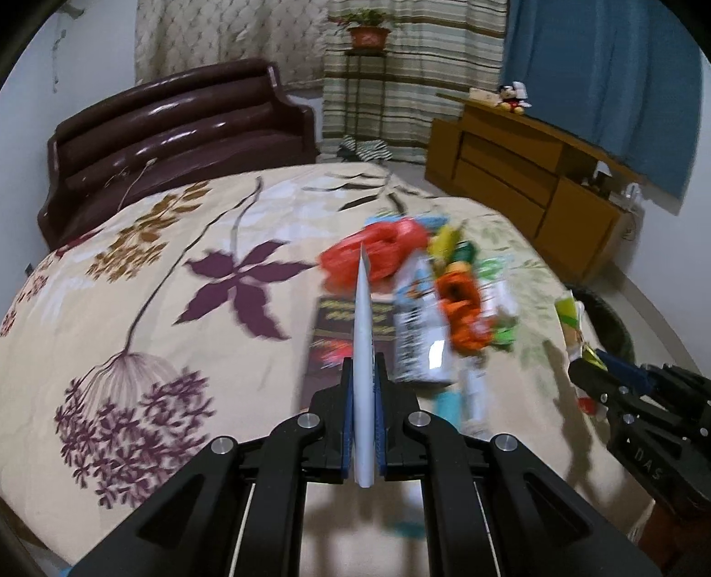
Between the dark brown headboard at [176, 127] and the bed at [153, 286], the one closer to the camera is the bed.
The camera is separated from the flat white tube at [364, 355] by 110mm.
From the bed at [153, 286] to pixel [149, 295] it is 12mm.
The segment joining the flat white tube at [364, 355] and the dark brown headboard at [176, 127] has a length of 2205mm.
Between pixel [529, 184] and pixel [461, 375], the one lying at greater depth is pixel [529, 184].
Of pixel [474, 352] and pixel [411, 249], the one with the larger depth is pixel [411, 249].
